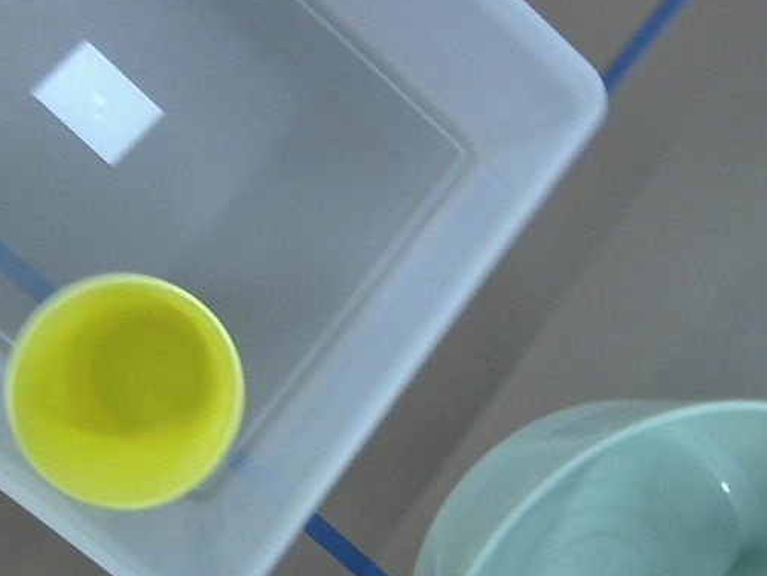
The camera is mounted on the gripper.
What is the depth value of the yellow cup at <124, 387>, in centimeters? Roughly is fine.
32 centimeters, roughly.

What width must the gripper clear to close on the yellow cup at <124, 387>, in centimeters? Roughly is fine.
Around 8 centimeters, I'd say.

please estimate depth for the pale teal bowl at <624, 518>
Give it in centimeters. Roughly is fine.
It's 20 centimeters away.

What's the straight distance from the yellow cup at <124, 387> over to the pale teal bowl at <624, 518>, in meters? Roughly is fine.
They're about 0.21 meters apart.

